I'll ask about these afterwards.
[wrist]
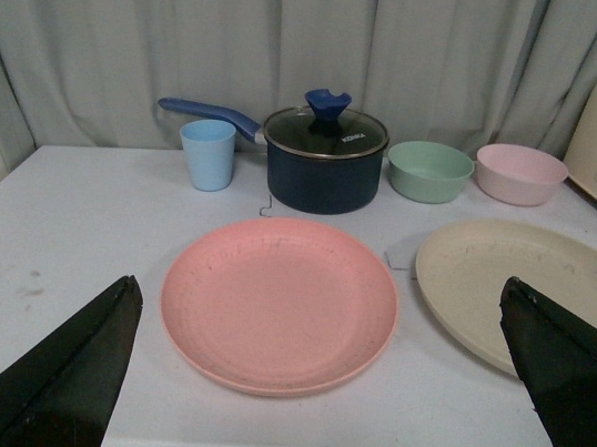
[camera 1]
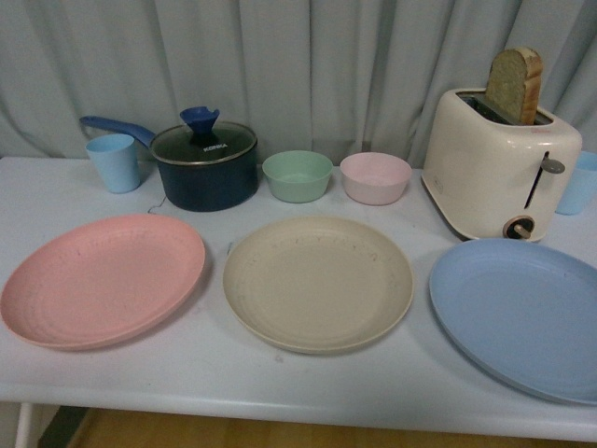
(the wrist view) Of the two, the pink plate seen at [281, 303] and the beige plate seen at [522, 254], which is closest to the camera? the pink plate
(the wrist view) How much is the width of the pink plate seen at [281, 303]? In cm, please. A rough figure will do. 22cm
